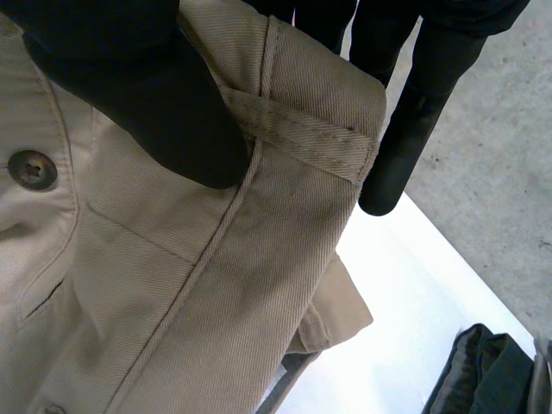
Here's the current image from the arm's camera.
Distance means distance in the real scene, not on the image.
Between pixel (x=467, y=118) and pixel (x=442, y=392), the distance is 42.3 cm.
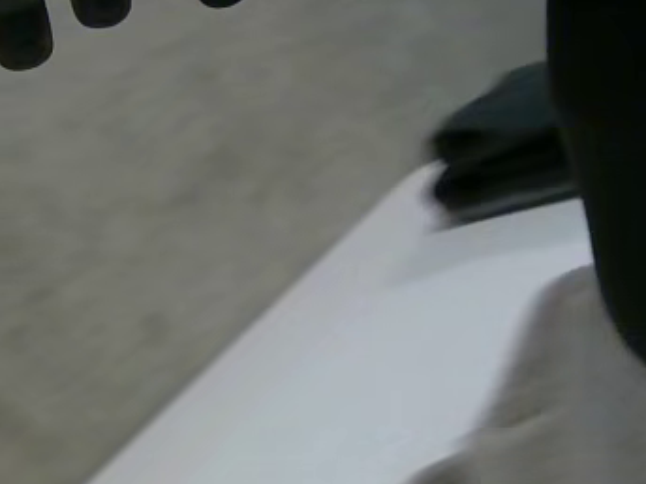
Between pixel (x=504, y=254) and pixel (x=8, y=139), the distance is 46.7 cm.
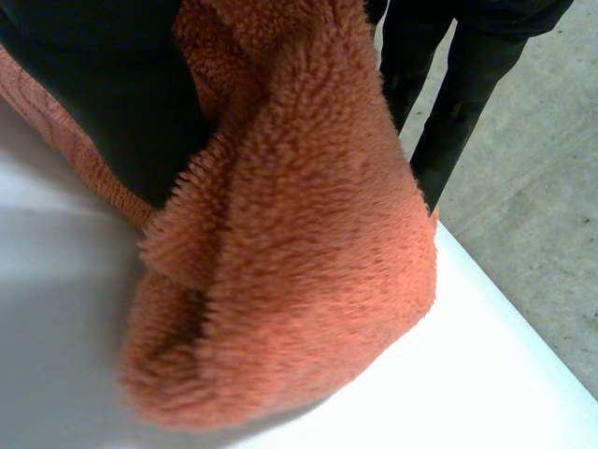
Between pixel (x=483, y=222) and pixel (x=491, y=423), the distance is 44.0 cm.
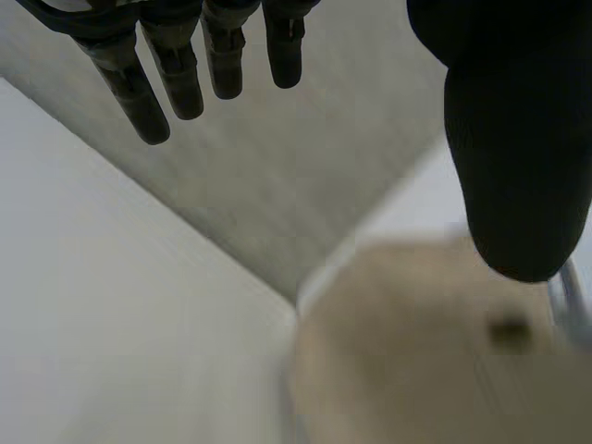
Between pixel (x=208, y=282) and pixel (x=154, y=234), the distance is 10.1 cm.
